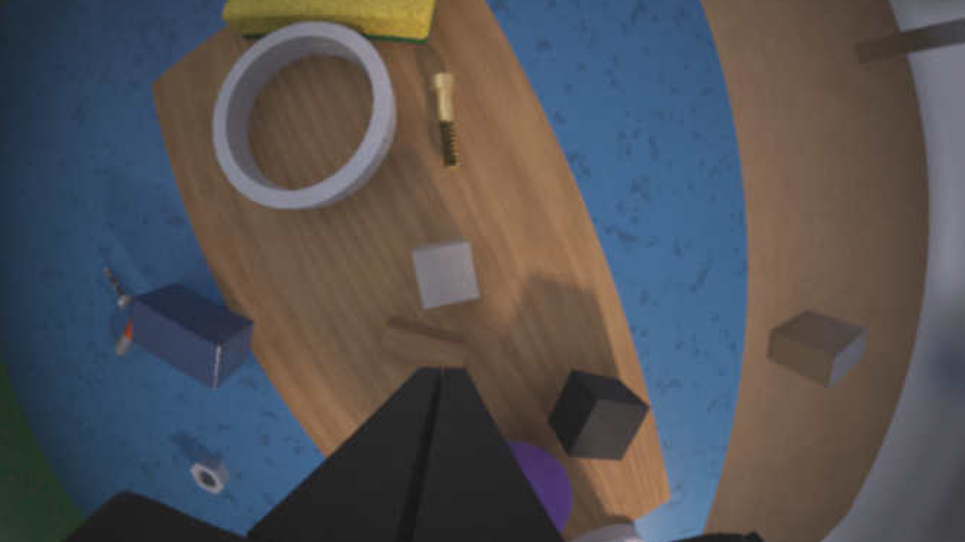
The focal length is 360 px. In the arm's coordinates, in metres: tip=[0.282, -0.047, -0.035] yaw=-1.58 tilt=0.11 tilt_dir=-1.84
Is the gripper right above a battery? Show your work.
Battery: at (124, 340)
Where the gripper would land: (439, 341)
Offset right in the picture: about -0.217 m
Offset up in the picture: about -0.013 m
Picture right, in the arm's axes = (cos(yaw), sin(yaw)) = (cos(-1.58), sin(-1.58)) = (-0.009, -1.000)
Picture up, in the arm's axes = (-sin(yaw), cos(yaw)) = (1.000, -0.009)
Move = offset right * picture right + offset up * picture up = -0.217 * (-0.009, -1.000) + (-0.013) * (1.000, -0.009) = (-0.011, 0.217) m
Goal = tip + move = (0.282, -0.047) + (-0.011, 0.217) = (0.271, 0.170) m
Distance to move = sqrt((-0.011)^2 + 0.217^2) = 0.217 m
Lined up (within 0.02 m)? 0.217 >= 0.02, so no
